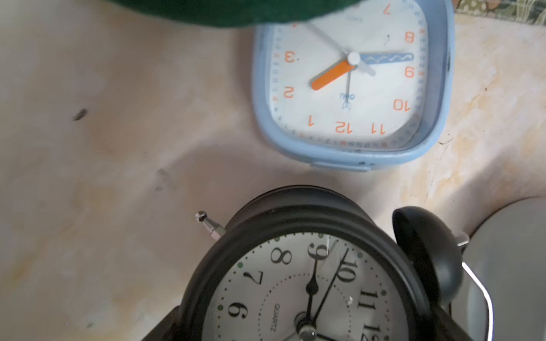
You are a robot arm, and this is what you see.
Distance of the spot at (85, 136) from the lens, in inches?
6.1 inches
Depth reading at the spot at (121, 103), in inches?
6.1 inches
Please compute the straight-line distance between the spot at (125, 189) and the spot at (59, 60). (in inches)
3.0 inches
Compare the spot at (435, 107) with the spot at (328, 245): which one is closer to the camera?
the spot at (328, 245)
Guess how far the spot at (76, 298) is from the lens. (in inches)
6.0 inches
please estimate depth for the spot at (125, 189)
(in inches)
6.0 inches
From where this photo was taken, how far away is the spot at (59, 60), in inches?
6.2 inches
